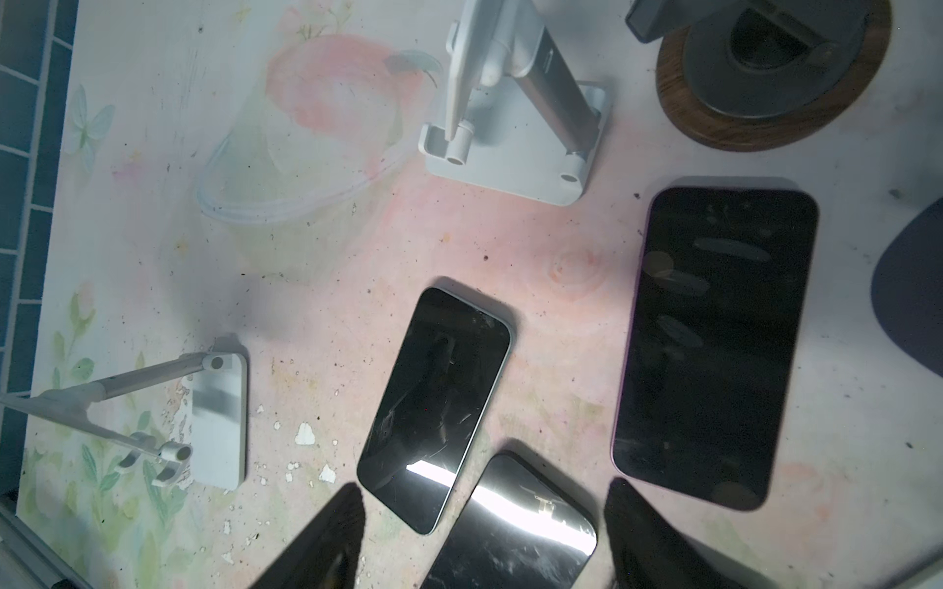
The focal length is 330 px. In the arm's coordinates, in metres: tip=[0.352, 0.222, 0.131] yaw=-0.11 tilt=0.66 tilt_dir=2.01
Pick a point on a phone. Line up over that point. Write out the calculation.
Phone: pixel (457, 344)
Where the gripper would land: (548, 412)
Gap right in the picture: about -0.057 m
Gap up in the picture: about 0.038 m
Picture right, in the arm's axes = (cos(yaw), sin(yaw)) = (cos(-0.11), sin(-0.11)) = (0.994, -0.110)
Picture up, in the arm's axes = (-sin(yaw), cos(yaw)) = (0.110, 0.994)
Move = gap right * picture right + gap up * picture up = -0.057 * (0.994, -0.110) + 0.038 * (0.110, 0.994) = (-0.052, 0.044) m
Target = tip + move = (0.352, 0.222) + (-0.052, 0.044) = (0.300, 0.266) m
Distance to move = sqrt((-0.052)^2 + 0.044^2) = 0.068 m
Lined up before moving (within 0.02 m)? 0.068 >= 0.02, so no
